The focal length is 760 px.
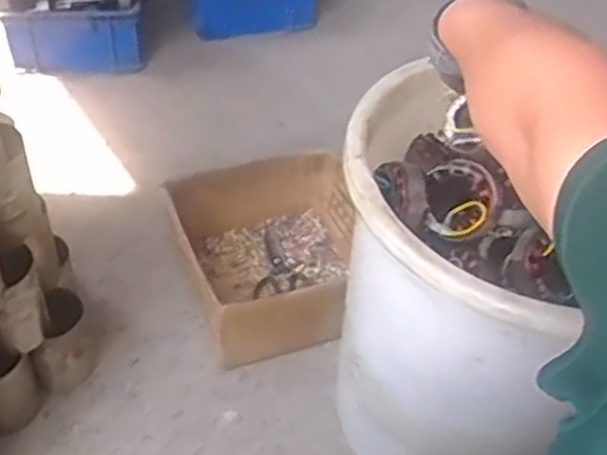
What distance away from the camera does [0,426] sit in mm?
978

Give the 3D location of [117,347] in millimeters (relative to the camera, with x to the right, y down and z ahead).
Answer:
(-282, 182, 1142)

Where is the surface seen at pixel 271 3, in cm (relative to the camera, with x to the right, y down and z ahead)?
(-7.5, -51.2, 175.2)

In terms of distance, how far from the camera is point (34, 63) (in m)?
1.583

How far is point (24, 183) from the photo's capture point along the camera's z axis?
89.0 cm

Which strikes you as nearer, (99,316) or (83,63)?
(99,316)

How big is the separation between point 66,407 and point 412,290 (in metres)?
0.558

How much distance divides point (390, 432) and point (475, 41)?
0.524 meters

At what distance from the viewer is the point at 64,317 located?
3.296ft

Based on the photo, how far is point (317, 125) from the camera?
174.2 centimetres

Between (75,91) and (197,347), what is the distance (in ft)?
2.245

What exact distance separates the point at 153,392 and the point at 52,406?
14.4 cm

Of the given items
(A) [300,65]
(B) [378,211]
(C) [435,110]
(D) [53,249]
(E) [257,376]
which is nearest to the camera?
(B) [378,211]

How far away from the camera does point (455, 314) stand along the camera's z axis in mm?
720

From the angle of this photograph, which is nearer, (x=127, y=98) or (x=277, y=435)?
(x=277, y=435)

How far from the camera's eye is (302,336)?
1.158m

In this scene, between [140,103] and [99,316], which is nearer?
[99,316]

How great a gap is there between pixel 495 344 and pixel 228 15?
123.3 cm

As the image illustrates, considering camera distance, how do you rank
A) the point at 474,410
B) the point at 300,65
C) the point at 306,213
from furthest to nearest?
the point at 300,65 > the point at 306,213 > the point at 474,410

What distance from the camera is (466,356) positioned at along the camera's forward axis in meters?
0.747

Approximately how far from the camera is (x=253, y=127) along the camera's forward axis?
5.435 feet

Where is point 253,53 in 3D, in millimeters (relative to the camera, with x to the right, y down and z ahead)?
(-109, -380, 1666)

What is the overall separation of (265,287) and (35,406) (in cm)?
40.7
